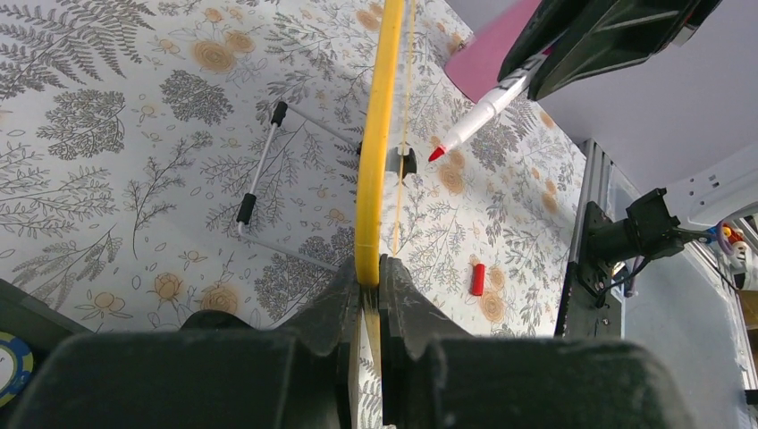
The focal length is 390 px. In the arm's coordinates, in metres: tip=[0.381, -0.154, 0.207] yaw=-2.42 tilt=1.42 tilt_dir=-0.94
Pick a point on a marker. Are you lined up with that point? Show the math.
Marker: at (496, 100)
Going straight down, the gripper lands at: (247, 351)
Offset right in the image ≈ 0.031 m
Offset up in the image ≈ 0.065 m
Image right, in the arm's axes = (cos(yaw), sin(yaw)) = (cos(-2.42), sin(-2.42)) = (-0.751, -0.661)
Image up, in the arm's axes = (-sin(yaw), cos(yaw)) = (0.661, -0.751)
Move = offset right · image right + offset up · image up = 0.031 · (-0.751, -0.661) + 0.065 · (0.661, -0.751) = (0.020, -0.069) m
Target = tip + move = (0.381, -0.154) + (0.020, -0.069) = (0.401, -0.223) m
Distance to move = √(0.020² + (-0.069)²) = 0.072 m
Lined up (within 0.02 m)? 0.072 ≥ 0.02, so no
